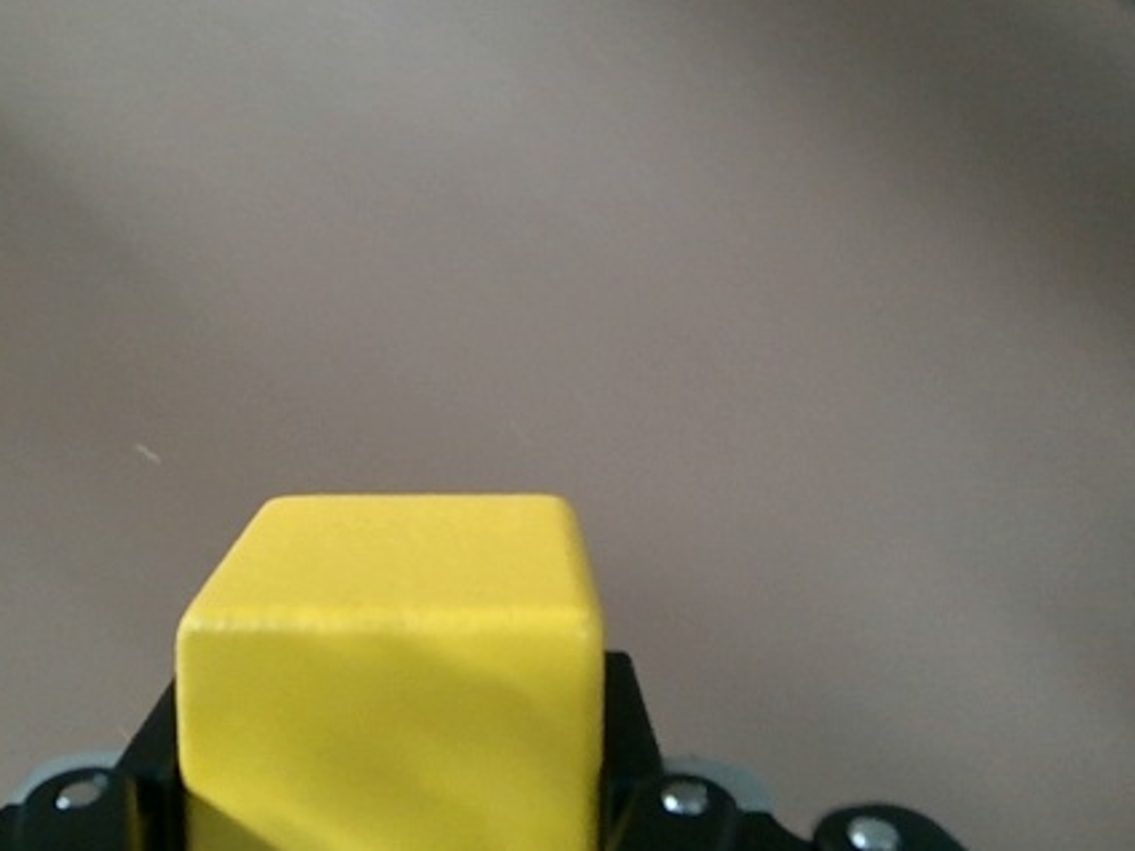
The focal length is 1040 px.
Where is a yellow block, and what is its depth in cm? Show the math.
Position in the image: (392, 654)
Opposite edges: (180, 731), (600, 731)
Span in pixels = 600 - 180 = 420 px
True span: about 5.0 cm
Distance from the camera = focal length * true span / span in pixels = 1040 * 5.0 / 420 = 12.4 cm
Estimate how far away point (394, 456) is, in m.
0.510
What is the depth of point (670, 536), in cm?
49.4
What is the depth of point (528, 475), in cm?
50.1
